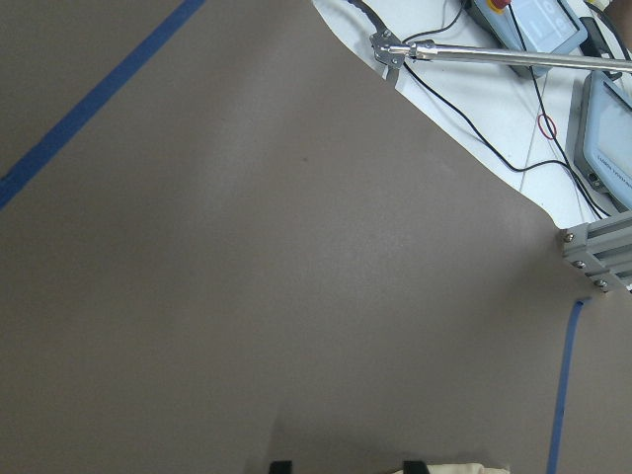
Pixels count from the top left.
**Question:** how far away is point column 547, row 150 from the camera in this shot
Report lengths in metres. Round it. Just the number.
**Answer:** 0.67

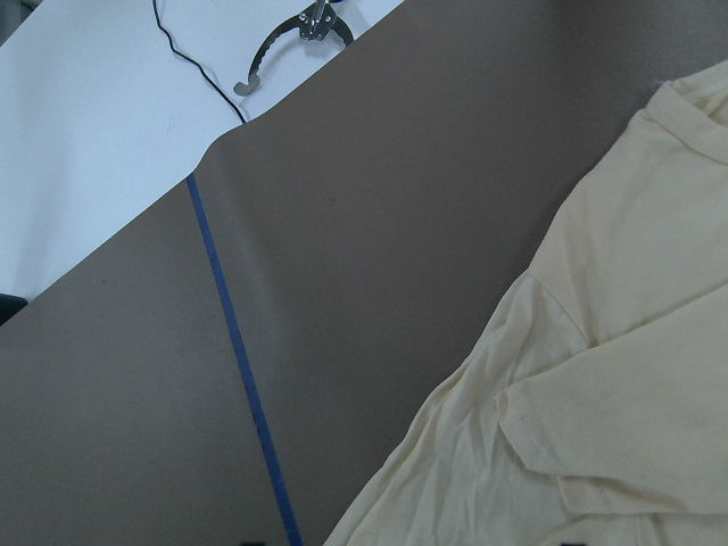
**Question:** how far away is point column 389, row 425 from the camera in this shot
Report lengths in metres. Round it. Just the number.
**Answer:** 0.34

